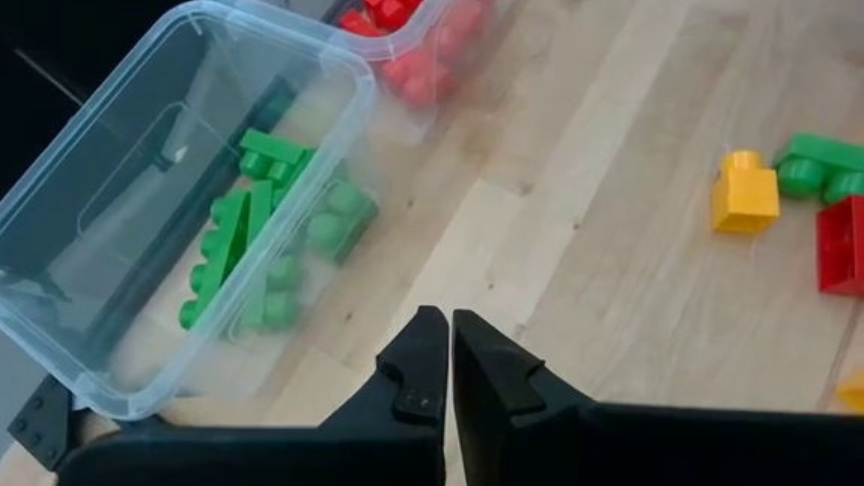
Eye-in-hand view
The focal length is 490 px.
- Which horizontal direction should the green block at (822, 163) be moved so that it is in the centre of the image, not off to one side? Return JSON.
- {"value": "left"}
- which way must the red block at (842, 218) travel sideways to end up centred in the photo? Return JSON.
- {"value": "left"}
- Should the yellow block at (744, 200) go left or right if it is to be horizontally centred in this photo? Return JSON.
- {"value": "left"}
